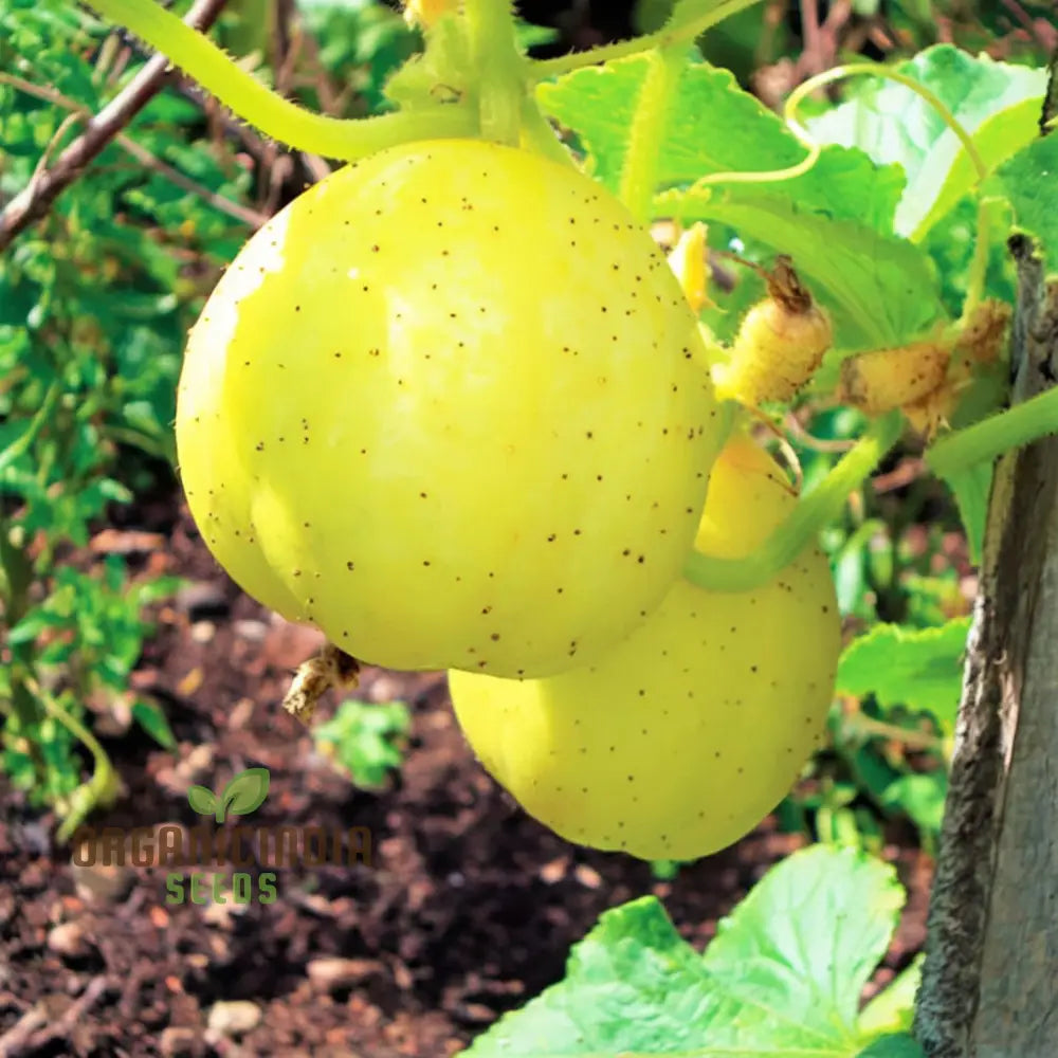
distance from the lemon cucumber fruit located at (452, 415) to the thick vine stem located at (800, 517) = 8.4 centimetres
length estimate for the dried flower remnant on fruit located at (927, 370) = 2.8 centimetres
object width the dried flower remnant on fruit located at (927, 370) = 1.5 centimetres
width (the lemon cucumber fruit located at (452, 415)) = 7.3 centimetres
